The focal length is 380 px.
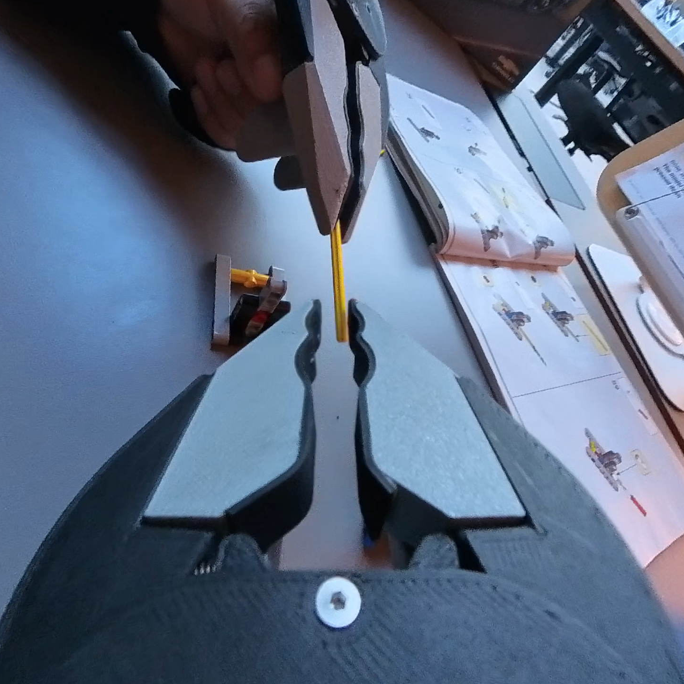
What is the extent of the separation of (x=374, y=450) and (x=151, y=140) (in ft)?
0.818

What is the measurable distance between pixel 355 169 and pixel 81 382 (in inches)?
5.88

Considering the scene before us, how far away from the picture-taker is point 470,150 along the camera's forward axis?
0.441 meters

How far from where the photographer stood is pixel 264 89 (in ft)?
0.571

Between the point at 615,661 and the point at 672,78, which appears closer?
the point at 615,661

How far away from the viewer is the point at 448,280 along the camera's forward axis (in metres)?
0.312

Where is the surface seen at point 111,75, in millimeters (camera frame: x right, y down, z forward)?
(-148, -171, 242)

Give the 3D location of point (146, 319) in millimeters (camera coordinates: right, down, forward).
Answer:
(-95, -11, 183)

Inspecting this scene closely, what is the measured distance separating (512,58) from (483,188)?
42.3 cm

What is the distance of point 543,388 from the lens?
30.6cm

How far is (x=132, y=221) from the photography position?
20.3 cm

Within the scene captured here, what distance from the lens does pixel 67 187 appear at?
194mm

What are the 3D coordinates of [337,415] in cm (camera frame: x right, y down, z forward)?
(-0.3, 4.1, 21.1)

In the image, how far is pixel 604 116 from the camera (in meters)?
2.067

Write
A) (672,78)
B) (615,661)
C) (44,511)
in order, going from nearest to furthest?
1. (615,661)
2. (44,511)
3. (672,78)

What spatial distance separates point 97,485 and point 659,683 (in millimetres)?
86

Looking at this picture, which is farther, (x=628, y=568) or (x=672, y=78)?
(x=672, y=78)

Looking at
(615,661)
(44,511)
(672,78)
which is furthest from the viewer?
(672,78)

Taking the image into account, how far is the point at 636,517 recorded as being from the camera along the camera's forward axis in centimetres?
28.9

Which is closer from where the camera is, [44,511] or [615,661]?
[615,661]

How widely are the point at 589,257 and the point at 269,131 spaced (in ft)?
1.538

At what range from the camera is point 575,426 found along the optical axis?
305mm

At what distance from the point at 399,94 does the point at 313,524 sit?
17.59 inches
